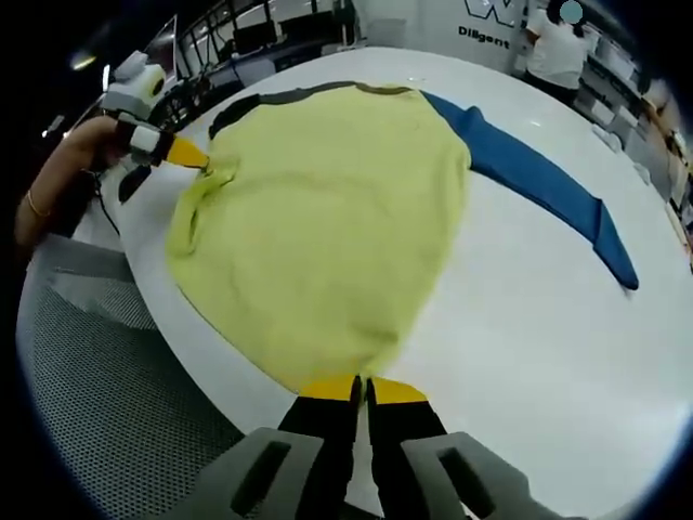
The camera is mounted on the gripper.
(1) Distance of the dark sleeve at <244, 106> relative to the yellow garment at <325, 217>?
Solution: 0.337 metres
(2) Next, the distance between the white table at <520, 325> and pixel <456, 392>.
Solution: 0.064 metres
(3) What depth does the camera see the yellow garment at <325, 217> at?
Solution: 0.172 metres
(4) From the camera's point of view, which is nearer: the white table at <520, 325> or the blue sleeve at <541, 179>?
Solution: the white table
